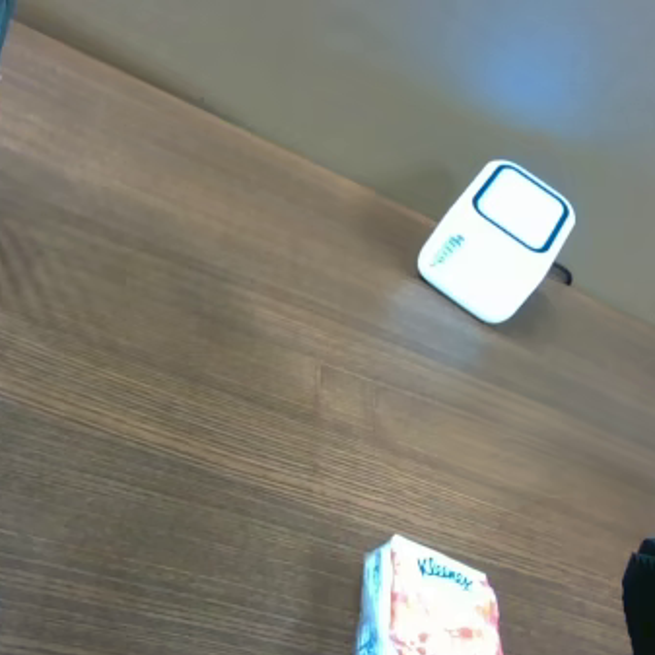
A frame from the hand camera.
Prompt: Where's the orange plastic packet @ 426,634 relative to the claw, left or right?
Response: Right.

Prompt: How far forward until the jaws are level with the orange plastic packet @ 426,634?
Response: 9.6 cm.

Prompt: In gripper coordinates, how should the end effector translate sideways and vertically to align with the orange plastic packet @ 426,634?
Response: 4.3 cm right and 12.9 cm down.

